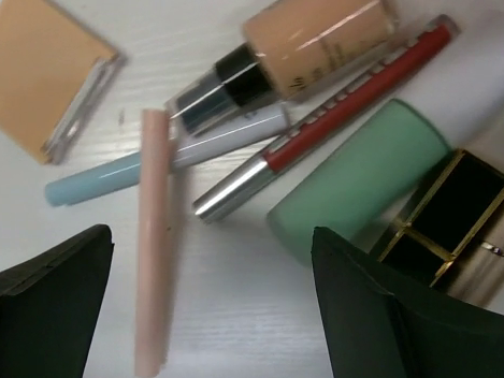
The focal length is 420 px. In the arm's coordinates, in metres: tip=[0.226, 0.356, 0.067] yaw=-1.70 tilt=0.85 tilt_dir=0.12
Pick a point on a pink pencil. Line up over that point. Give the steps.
Pink pencil: at (154, 241)
Where the gripper would land: (245, 218)
Offset right in the picture ≈ -0.041 m
Offset up in the picture ≈ -0.010 m
Picture right, in the arm's axes = (cos(yaw), sin(yaw)) = (cos(-1.70), sin(-1.70)) = (-0.129, -0.992)
Picture up, in the arm's axes = (-sin(yaw), cos(yaw)) = (0.992, -0.129)
Move = offset right × picture right + offset up × picture up = -0.041 × (-0.129, -0.992) + (-0.010) × (0.992, -0.129) = (-0.005, 0.042) m
Goal = tip + move = (0.226, 0.356) + (-0.005, 0.042) = (0.221, 0.398) m
Distance to move = √((-0.005)² + 0.042²) = 0.042 m
Lined up before the move (within 0.02 m)? 0.042 ≥ 0.02, so no
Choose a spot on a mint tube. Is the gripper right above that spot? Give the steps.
Mint tube: at (362, 182)
Where the gripper would land: (245, 218)
Offset right in the picture ≈ 0.052 m
Offset up in the picture ≈ 0.020 m
Picture right, in the arm's axes = (cos(yaw), sin(yaw)) = (cos(-1.70), sin(-1.70)) = (-0.129, -0.992)
Picture up, in the arm's axes = (-sin(yaw), cos(yaw)) = (0.992, -0.129)
Move = offset right × picture right + offset up × picture up = 0.052 × (-0.129, -0.992) + 0.020 × (0.992, -0.129) = (0.013, -0.054) m
Goal = tip + move = (0.226, 0.356) + (0.013, -0.054) = (0.239, 0.302) m
Distance to move = √(0.013² + (-0.054)²) = 0.056 m
Lined up (within 0.02 m)? 0.056 ≥ 0.02, so no
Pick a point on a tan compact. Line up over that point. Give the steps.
Tan compact: at (36, 70)
Where the gripper would land: (245, 218)
Offset right in the picture ≈ -0.106 m
Offset up in the picture ≈ 0.073 m
Picture right, in the arm's axes = (cos(yaw), sin(yaw)) = (cos(-1.70), sin(-1.70)) = (-0.129, -0.992)
Picture up, in the arm's axes = (-sin(yaw), cos(yaw)) = (0.992, -0.129)
Move = offset right × picture right + offset up × picture up = -0.106 × (-0.129, -0.992) + 0.073 × (0.992, -0.129) = (0.086, 0.096) m
Goal = tip + move = (0.226, 0.356) + (0.086, 0.096) = (0.312, 0.452) m
Distance to move = √(0.086² + 0.096²) = 0.129 m
Lined up before the move (within 0.02 m)? 0.129 ≥ 0.02, so no
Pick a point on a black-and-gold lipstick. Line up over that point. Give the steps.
Black-and-gold lipstick: at (454, 213)
Where the gripper would land: (245, 218)
Offset right in the picture ≈ 0.087 m
Offset up in the picture ≈ 0.008 m
Picture right, in the arm's axes = (cos(yaw), sin(yaw)) = (cos(-1.70), sin(-1.70)) = (-0.129, -0.992)
Picture up, in the arm's axes = (-sin(yaw), cos(yaw)) = (0.992, -0.129)
Move = offset right × picture right + offset up × picture up = 0.087 × (-0.129, -0.992) + 0.008 × (0.992, -0.129) = (-0.003, -0.087) m
Goal = tip + move = (0.226, 0.356) + (-0.003, -0.087) = (0.223, 0.269) m
Distance to move = √((-0.003)² + (-0.087)²) = 0.087 m
Lined up before the move (within 0.02 m)? 0.087 ≥ 0.02, so no
